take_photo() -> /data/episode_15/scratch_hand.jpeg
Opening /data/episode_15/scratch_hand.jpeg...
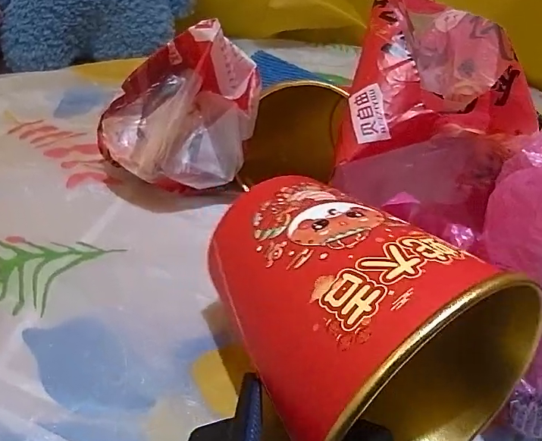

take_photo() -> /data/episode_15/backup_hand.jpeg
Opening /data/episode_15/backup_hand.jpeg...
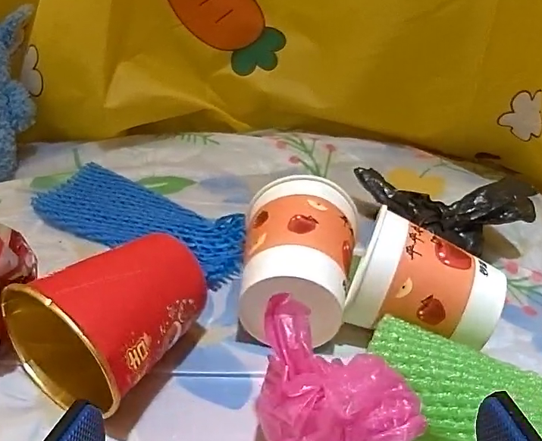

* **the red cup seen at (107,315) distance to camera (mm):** 170
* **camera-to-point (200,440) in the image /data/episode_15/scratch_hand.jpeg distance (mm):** 85
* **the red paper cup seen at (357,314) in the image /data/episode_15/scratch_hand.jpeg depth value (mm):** 81
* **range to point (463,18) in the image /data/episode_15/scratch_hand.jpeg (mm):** 162
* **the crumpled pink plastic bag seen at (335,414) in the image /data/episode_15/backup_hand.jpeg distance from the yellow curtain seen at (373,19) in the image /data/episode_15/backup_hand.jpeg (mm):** 400
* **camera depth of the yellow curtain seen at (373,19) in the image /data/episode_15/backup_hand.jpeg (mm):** 430
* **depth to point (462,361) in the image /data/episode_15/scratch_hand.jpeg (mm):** 113
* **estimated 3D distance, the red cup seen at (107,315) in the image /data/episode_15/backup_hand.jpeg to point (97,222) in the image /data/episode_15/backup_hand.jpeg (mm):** 174
